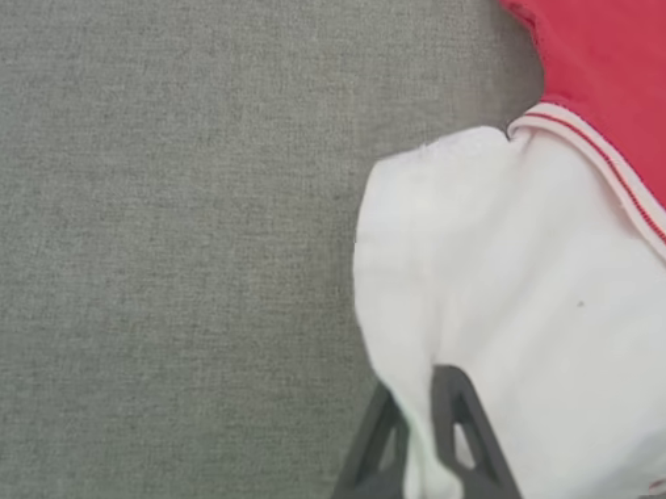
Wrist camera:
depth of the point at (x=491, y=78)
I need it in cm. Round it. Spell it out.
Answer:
twenty-four centimetres
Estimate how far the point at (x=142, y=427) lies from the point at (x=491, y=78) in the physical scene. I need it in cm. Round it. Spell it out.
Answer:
seventeen centimetres
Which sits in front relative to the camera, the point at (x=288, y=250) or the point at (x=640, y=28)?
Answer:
the point at (x=288, y=250)
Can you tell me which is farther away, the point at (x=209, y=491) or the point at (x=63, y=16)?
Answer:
the point at (x=63, y=16)
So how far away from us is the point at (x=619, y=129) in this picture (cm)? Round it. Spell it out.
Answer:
twenty centimetres
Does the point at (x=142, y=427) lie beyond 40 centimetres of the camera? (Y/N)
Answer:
N
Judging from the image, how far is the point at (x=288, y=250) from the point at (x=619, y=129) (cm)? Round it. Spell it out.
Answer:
twelve centimetres
